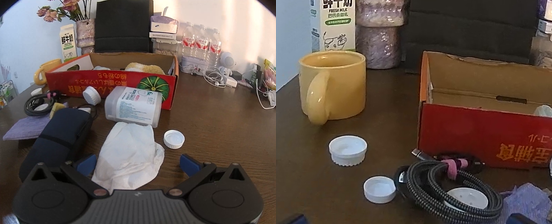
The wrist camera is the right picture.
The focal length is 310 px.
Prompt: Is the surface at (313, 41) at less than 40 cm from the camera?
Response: no

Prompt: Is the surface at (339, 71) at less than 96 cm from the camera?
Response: yes

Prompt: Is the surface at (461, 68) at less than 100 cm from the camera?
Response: yes

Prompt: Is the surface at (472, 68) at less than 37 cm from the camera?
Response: no

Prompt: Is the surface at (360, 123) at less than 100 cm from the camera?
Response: yes

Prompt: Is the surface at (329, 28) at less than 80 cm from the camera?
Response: yes

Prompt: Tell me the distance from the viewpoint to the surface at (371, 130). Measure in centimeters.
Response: 40.2 cm

